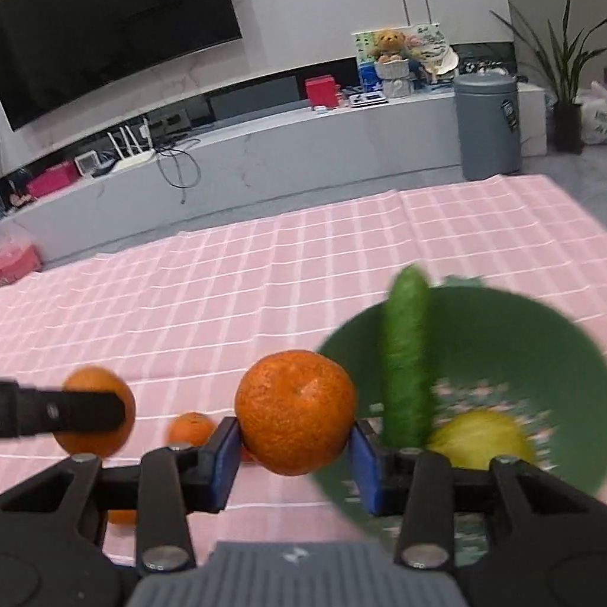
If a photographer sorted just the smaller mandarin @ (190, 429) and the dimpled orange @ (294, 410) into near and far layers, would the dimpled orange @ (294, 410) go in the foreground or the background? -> the foreground
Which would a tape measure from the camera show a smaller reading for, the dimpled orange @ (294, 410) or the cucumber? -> the dimpled orange
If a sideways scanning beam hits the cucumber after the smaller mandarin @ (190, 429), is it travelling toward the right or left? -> right
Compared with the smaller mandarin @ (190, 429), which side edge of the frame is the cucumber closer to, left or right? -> right
